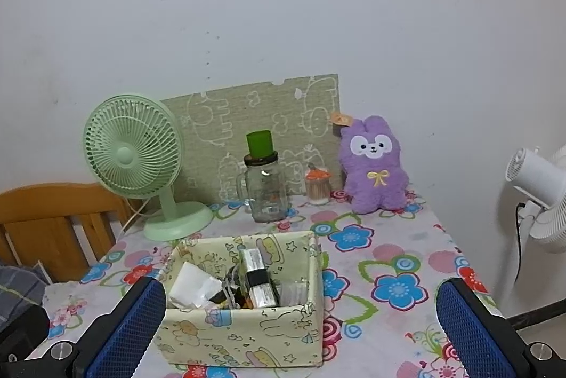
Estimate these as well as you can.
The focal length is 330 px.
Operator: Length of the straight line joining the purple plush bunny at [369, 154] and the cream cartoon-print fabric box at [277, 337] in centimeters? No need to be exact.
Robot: Around 46 cm, point to point.
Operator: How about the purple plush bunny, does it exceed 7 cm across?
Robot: Yep
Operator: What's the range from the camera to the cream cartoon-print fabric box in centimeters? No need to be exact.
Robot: The depth is 31 cm.
